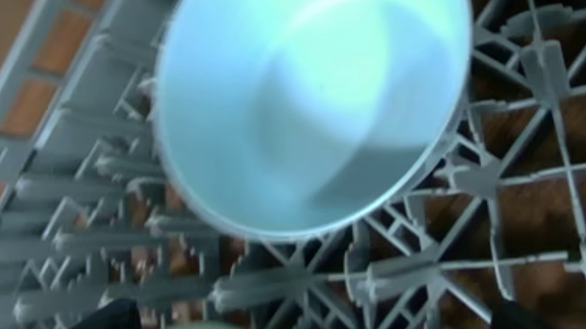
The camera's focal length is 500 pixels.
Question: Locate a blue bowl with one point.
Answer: (x=313, y=64)

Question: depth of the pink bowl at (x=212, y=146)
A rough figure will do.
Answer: No pink bowl in this image

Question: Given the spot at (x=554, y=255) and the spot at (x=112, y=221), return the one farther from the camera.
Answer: The spot at (x=112, y=221)

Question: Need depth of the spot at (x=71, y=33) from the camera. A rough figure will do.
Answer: 33 cm

